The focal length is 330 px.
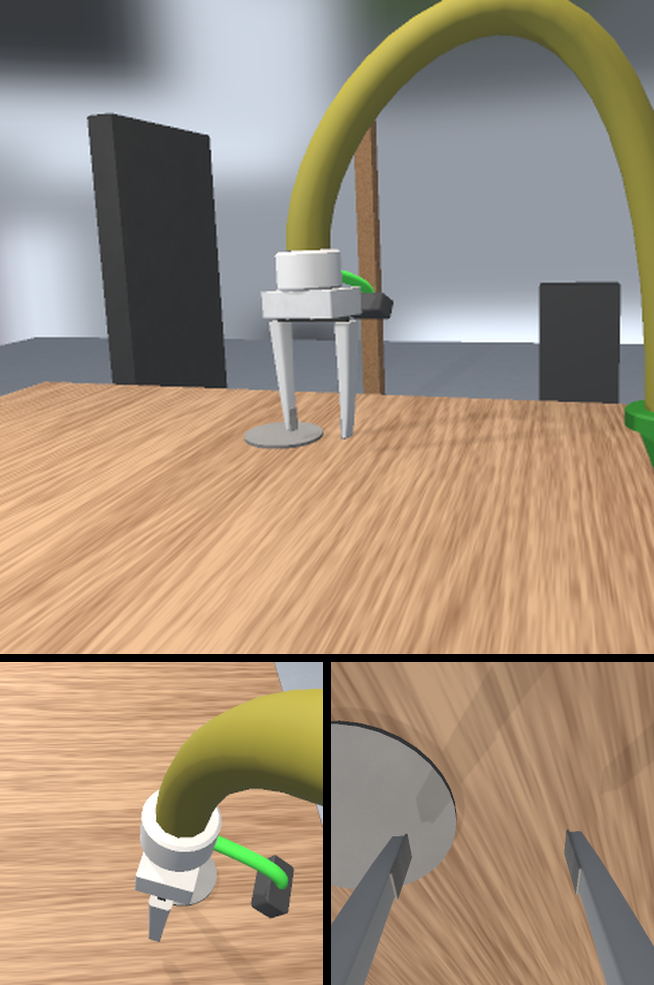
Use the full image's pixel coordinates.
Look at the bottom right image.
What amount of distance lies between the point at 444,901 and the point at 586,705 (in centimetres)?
13.1

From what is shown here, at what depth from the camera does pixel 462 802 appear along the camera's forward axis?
15.5 centimetres

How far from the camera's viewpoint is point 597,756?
0.470ft

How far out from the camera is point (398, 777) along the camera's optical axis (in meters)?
0.141

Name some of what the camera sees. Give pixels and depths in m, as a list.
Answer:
- coaster [348, 800]: 0.147 m

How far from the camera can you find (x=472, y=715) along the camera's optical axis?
13.0 cm

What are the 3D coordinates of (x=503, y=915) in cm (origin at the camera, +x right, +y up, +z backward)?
(0.7, -5.5, -20.4)

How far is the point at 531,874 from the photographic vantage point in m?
0.185

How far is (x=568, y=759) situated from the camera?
144mm

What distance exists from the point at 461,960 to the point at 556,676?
0.188 meters

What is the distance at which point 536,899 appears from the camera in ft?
0.647

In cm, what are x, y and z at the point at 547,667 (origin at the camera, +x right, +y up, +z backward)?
(2.1, 6.0, -12.0)

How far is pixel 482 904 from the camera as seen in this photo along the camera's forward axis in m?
0.198
